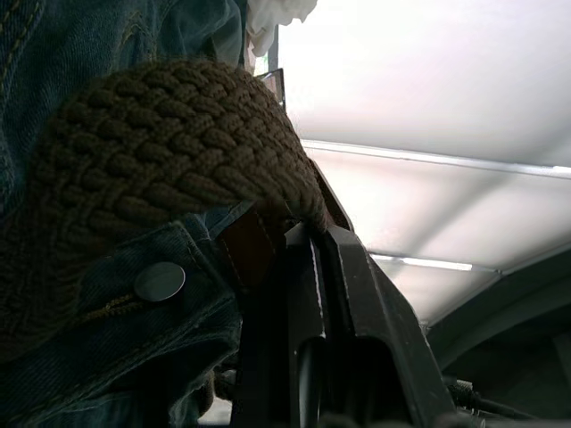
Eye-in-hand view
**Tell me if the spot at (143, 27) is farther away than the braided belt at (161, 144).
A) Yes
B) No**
A) Yes

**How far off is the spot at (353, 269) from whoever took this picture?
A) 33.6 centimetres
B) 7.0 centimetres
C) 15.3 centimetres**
B) 7.0 centimetres

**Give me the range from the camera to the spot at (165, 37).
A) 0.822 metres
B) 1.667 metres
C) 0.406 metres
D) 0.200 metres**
D) 0.200 metres

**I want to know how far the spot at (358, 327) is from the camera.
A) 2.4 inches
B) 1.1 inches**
A) 2.4 inches

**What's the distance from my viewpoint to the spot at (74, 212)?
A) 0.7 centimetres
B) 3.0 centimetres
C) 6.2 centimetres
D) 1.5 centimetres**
C) 6.2 centimetres

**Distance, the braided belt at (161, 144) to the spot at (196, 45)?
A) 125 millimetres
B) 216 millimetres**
B) 216 millimetres

